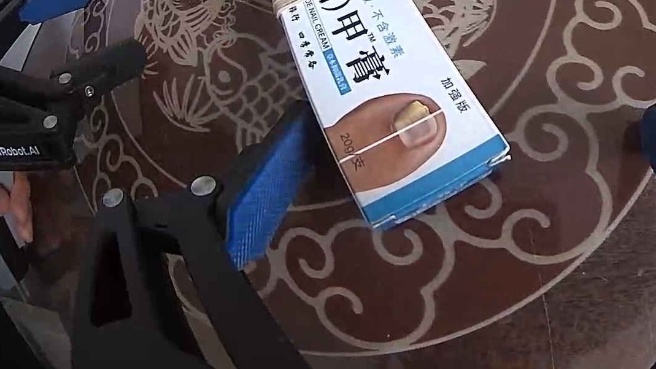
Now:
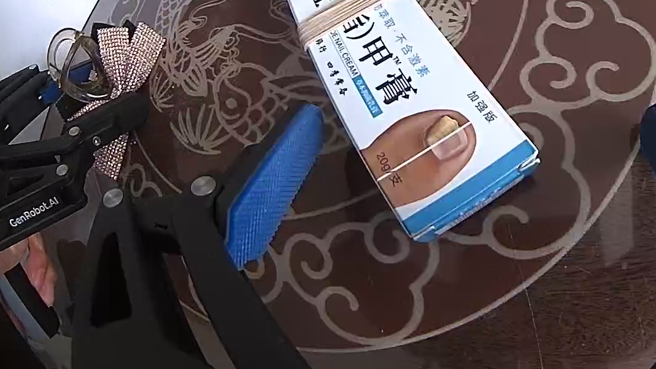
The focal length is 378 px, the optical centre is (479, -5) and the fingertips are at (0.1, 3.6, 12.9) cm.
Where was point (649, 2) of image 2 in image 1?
out of view
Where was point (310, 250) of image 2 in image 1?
[310, 247]
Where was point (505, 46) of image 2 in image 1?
[532, 40]
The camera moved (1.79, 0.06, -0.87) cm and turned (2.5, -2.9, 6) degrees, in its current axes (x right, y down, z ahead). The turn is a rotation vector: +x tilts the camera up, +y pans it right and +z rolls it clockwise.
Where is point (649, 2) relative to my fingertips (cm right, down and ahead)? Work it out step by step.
Match in image 1: out of view, so can't triangulate
Depth ≈ 14.3 cm
Right of the camera ≈ 6.9 cm
Down from the camera ≈ 0.3 cm
From the fingertips = (right, down, depth) - fingertips = (6.9, 0.3, 14.3) - (0.1, 3.6, 12.9) = (6.8, -3.3, 1.4) cm
Is that point where the fingertips would close? no
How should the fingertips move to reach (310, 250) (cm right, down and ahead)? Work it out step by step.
Match in image 1: (310, 247)
Lens distortion: too large to triangulate
Depth ≈ 9.8 cm
Right of the camera ≈ -5.8 cm
Down from the camera ≈ 8.7 cm
From the fingertips = (right, down, depth) - fingertips = (-5.8, 8.7, 9.8) - (0.1, 3.6, 12.9) = (-5.9, 5.1, -3.1) cm
Is that point where the fingertips would close? no
